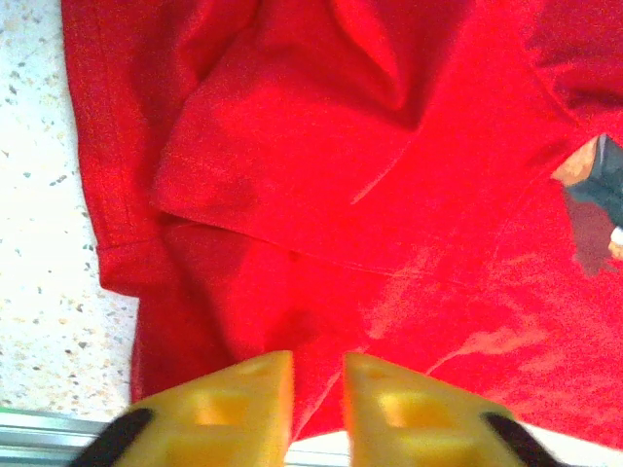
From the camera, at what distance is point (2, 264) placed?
0.15 metres

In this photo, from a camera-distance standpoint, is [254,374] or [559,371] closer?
[254,374]

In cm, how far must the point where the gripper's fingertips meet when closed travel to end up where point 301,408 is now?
7.6

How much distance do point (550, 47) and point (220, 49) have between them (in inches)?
6.06

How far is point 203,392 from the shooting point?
0.07 meters

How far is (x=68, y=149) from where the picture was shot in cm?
14.2

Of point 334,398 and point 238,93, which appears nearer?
point 238,93

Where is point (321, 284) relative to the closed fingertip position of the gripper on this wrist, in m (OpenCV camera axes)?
(0.003, -0.011, 0.076)

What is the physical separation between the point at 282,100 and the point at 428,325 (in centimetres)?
13.6

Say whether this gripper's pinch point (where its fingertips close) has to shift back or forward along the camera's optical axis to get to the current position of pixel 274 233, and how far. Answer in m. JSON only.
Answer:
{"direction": "forward", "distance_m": 0.056}

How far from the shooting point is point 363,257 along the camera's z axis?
0.570ft

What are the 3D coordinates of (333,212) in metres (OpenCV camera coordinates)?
(0.009, -0.009, 0.160)

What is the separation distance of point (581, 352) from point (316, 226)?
8.49 inches

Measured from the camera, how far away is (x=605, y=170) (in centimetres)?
22.0

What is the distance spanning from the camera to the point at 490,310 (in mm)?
214

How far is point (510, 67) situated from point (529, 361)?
0.567ft

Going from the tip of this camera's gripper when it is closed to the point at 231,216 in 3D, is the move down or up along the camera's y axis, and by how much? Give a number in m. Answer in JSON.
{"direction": "up", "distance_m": 0.040}

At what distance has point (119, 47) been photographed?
0.13 meters

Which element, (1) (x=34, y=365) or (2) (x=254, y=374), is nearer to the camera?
(2) (x=254, y=374)

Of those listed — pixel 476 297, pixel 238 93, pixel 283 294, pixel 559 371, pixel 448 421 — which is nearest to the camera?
pixel 448 421

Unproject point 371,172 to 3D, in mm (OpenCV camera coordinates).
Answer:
(25, -25, 158)

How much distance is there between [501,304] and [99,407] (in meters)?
0.22

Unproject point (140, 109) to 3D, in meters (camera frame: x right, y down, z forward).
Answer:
(-0.064, -0.046, 0.140)

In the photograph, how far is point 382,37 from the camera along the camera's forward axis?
0.486 ft

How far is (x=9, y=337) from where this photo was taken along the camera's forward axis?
0.16 m

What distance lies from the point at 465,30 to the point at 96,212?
16.7 centimetres

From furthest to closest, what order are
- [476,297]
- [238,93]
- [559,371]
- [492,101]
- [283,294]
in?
[559,371]
[476,297]
[492,101]
[283,294]
[238,93]
